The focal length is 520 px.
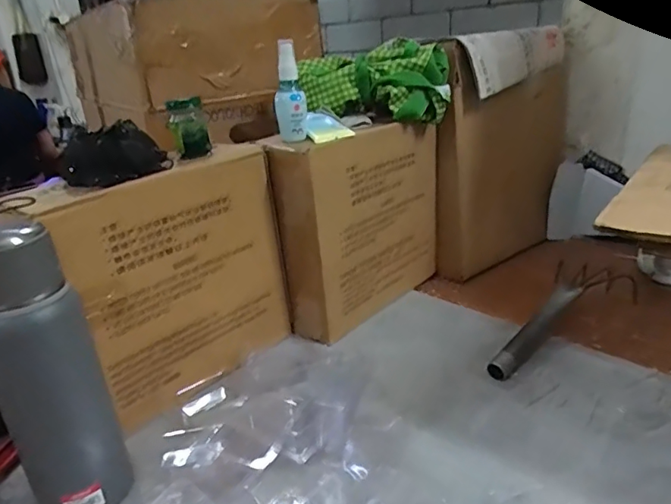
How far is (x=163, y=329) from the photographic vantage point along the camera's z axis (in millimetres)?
602

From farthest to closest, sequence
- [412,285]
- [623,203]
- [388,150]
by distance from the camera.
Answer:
[412,285] → [388,150] → [623,203]

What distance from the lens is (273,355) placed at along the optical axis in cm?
67.5

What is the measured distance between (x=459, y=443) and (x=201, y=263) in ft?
1.148

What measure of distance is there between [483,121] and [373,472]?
1.813 ft

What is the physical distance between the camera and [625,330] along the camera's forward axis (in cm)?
72.2

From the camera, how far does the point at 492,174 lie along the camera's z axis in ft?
2.790

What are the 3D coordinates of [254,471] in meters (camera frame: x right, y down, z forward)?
(-0.077, 0.208, 0.496)

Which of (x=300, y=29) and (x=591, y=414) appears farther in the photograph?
(x=300, y=29)

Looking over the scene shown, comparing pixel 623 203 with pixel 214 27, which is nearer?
pixel 623 203

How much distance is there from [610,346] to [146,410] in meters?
0.594

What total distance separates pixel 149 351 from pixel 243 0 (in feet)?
1.773

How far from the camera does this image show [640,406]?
55.8 centimetres

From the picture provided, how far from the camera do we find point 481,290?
0.884 metres

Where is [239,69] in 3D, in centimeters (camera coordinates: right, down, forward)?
(-15.2, -29.0, 83.4)

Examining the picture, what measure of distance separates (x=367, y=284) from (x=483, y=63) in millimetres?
370

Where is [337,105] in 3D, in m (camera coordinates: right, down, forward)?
(0.003, -0.214, 0.764)

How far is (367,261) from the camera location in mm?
753

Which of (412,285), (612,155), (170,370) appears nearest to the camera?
(170,370)

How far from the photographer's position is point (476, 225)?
0.865 meters

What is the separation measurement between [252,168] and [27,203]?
0.812ft

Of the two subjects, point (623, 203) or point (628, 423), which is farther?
point (628, 423)

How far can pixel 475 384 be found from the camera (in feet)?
1.985
